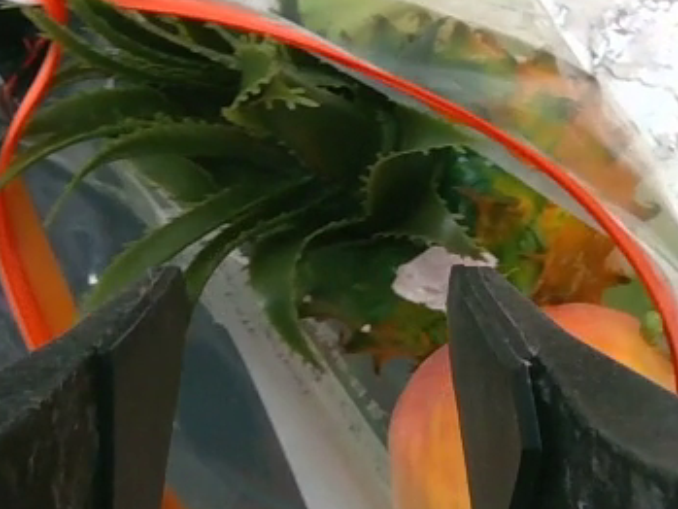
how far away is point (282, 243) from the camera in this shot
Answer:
about 19.7 centimeters
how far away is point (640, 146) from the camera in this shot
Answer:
about 35.6 centimeters
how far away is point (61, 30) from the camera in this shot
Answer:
about 15.4 centimeters
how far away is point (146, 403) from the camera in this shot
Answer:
about 12.2 centimeters
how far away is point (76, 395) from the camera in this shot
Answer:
about 9.3 centimeters
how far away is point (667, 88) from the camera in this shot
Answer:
about 35.1 centimeters
